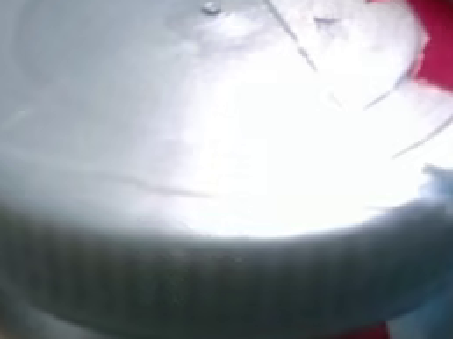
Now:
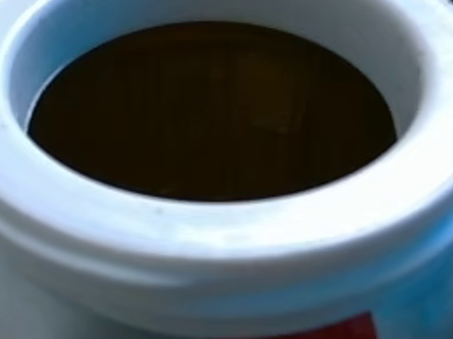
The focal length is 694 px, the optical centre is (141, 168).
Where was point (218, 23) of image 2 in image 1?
moved
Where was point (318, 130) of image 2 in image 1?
moved
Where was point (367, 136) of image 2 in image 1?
moved
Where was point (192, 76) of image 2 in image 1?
moved
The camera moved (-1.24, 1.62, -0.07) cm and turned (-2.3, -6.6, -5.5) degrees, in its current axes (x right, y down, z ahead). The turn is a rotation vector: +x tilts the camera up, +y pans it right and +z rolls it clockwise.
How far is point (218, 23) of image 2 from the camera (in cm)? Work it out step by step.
In image 1: it moved, so can't triangulate
Depth by eye ~ 8.7 cm
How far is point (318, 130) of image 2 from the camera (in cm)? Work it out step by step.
In image 1: it moved, so can't triangulate
Depth by eye ~ 8.9 cm
